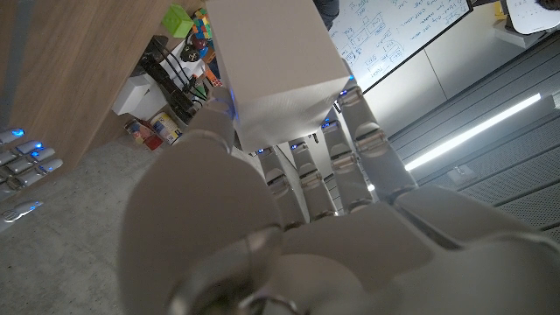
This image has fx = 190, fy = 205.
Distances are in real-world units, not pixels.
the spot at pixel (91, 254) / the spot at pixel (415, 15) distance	2.42 meters
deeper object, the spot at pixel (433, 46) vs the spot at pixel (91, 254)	the spot at pixel (433, 46)
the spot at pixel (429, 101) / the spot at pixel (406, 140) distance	0.46 meters
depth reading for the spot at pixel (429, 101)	2.09 meters
